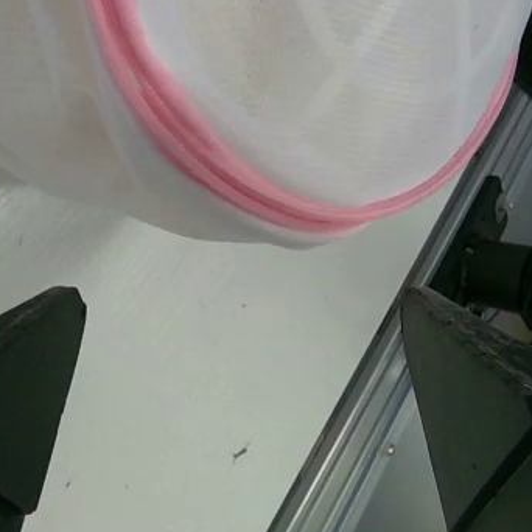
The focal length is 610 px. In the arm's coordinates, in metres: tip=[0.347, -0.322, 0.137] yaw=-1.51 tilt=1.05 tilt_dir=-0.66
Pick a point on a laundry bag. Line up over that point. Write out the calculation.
Laundry bag: pixel (213, 42)
Going straight down, the gripper lands at: (2, 236)
Offset right in the picture ≈ -0.026 m, after correcting for the viewing angle (in raw pixels, the point is right of the landing spot)
Offset up in the picture ≈ 0.056 m
Picture right, in the arm's axes = (cos(yaw), sin(yaw)) = (cos(-1.51), sin(-1.51)) = (0.061, -0.998)
Picture up, in the arm's axes = (-sin(yaw), cos(yaw)) = (0.998, 0.061)
Move = offset right · picture right + offset up · picture up = -0.026 · (0.061, -0.998) + 0.056 · (0.998, 0.061) = (0.054, 0.029) m
Goal = tip + move = (0.347, -0.322) + (0.054, 0.029) = (0.401, -0.293) m
Length of the move = √(0.054² + 0.029²) = 0.061 m
Lined up to begin with (within 0.02 m)? 0.061 ≥ 0.02, so no
